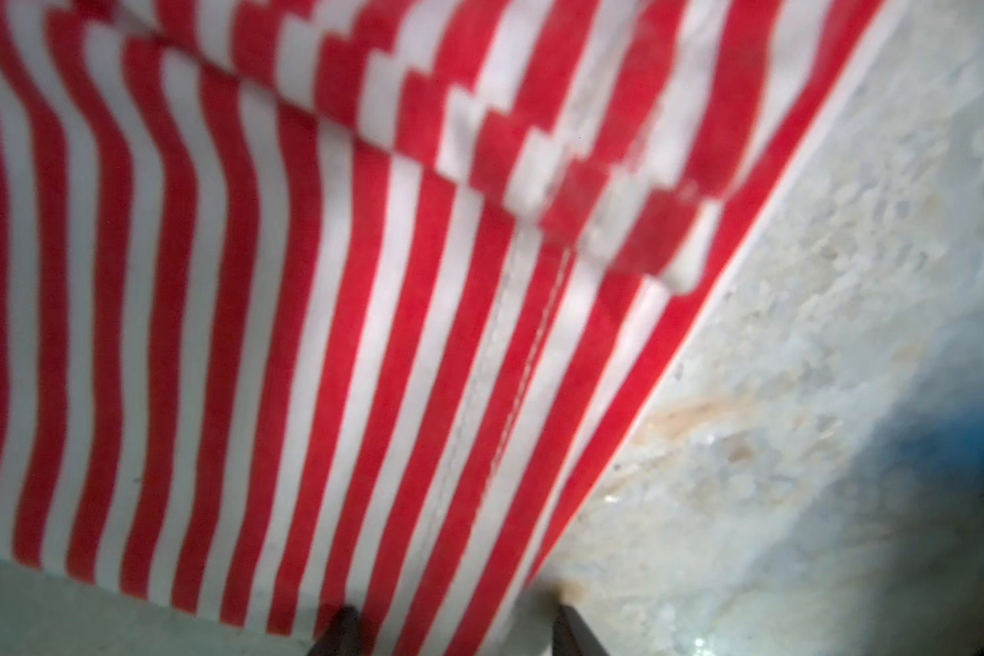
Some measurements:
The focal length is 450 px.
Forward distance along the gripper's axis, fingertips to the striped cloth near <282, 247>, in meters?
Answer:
0.007 m
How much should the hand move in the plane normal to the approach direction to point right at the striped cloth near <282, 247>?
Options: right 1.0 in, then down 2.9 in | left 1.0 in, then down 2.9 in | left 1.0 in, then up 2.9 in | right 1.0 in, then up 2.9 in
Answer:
left 1.0 in, then up 2.9 in
